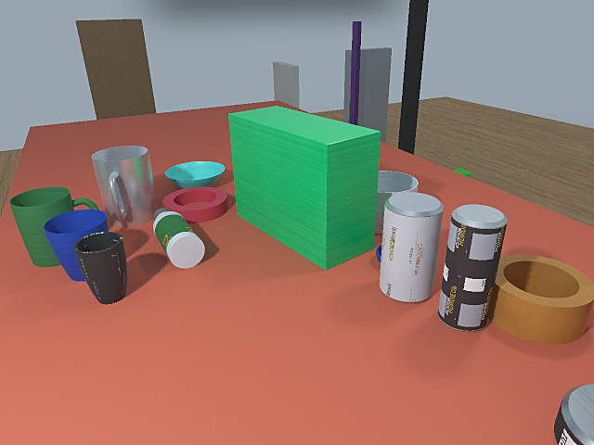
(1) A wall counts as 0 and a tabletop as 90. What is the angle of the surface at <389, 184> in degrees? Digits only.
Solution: 3
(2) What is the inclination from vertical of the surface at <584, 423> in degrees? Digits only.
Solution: 90
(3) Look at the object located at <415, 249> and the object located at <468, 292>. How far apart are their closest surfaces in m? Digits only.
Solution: 0.020
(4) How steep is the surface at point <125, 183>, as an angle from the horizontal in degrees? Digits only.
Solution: 89
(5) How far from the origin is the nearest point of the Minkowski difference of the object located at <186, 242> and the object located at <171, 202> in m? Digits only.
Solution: 0.019
